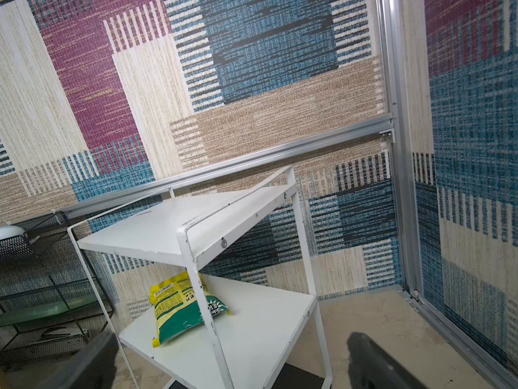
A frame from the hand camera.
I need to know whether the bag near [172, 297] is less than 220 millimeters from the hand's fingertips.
nope
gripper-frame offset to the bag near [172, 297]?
112 millimeters to the left / 243 millimeters down / 268 millimeters forward
